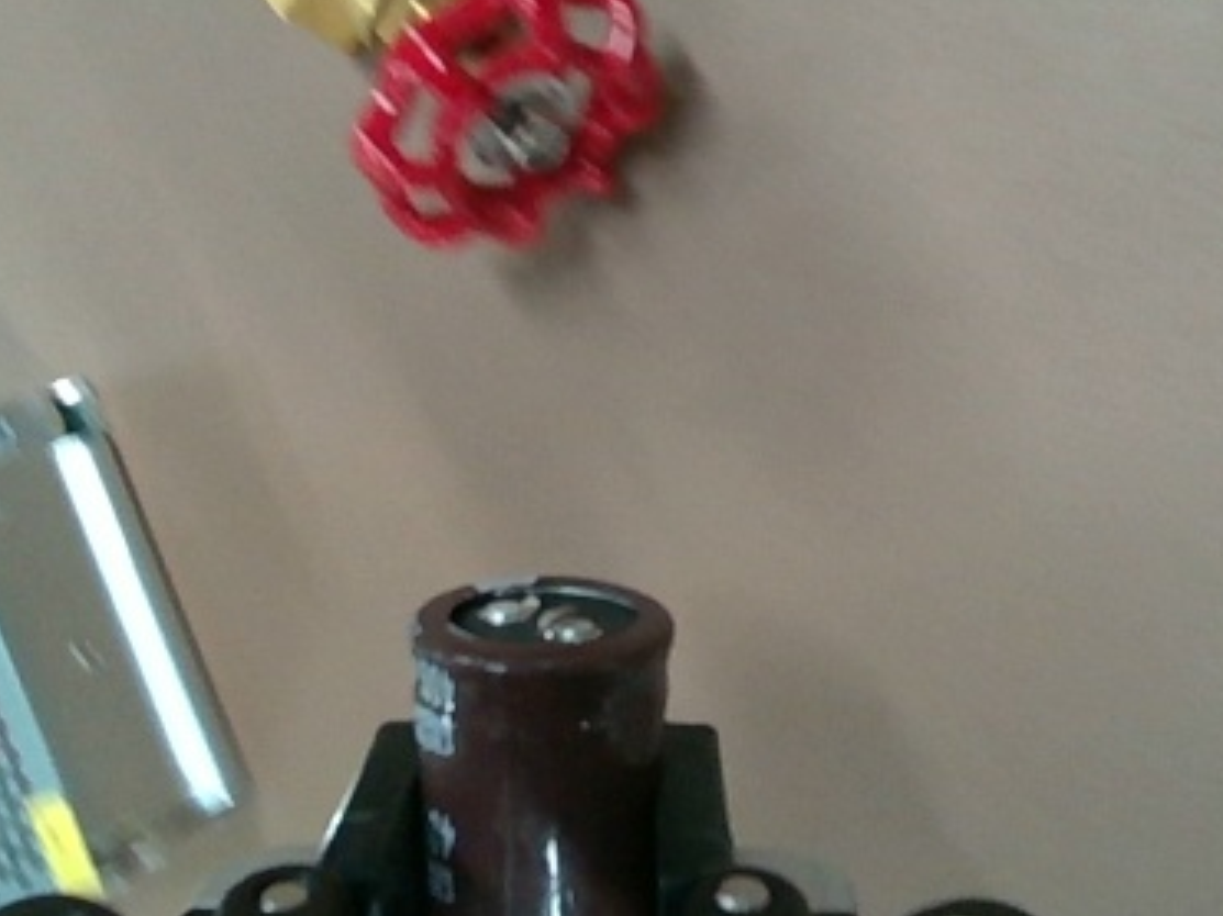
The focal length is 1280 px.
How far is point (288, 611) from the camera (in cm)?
26.4
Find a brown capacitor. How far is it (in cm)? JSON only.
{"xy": [542, 667], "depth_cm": 13.4}
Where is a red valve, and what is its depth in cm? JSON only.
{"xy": [506, 107], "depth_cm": 18.9}
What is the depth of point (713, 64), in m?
0.214
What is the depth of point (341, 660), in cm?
26.0
